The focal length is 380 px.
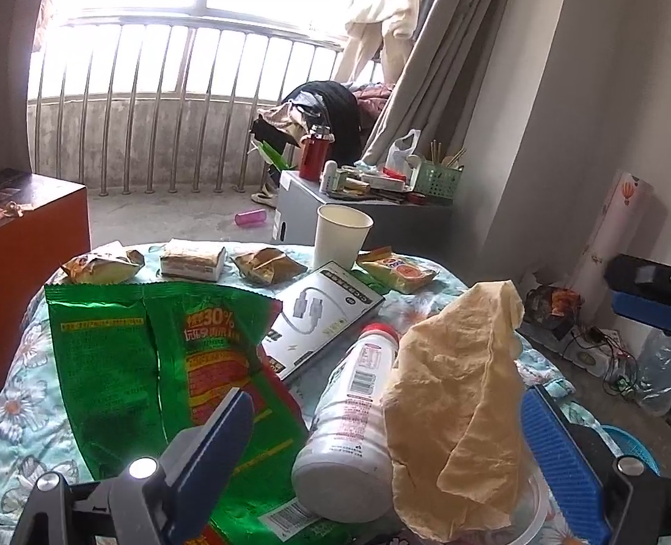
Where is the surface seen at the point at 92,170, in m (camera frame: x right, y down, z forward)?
(-1.494, -0.623, 1.873)

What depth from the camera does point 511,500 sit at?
0.168 metres

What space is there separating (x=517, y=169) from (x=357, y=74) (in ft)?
4.304

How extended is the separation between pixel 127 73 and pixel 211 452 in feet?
7.633

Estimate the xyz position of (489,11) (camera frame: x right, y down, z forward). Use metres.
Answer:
(0.609, -1.142, 1.229)

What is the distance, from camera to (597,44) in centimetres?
112.5

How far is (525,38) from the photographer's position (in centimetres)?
113.1

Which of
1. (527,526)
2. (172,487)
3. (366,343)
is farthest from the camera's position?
(366,343)

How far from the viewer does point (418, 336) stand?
261mm

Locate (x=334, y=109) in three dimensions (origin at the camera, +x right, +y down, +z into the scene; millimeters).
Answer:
(-21, -722, 1562)

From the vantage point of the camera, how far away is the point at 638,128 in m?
1.234

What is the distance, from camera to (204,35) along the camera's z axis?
178.2 centimetres

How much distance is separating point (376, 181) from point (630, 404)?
135.5 cm

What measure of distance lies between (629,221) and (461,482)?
1569mm

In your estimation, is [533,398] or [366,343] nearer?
[533,398]

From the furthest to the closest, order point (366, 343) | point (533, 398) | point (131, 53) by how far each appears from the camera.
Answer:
point (131, 53), point (366, 343), point (533, 398)

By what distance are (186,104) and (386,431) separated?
7.486 feet

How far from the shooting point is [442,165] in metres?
1.363

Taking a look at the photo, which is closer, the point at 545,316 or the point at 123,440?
the point at 123,440

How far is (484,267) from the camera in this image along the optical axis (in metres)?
1.503

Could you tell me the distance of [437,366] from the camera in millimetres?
242

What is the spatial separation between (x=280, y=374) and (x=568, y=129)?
5.313 feet

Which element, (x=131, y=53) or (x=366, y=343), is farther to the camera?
(x=131, y=53)
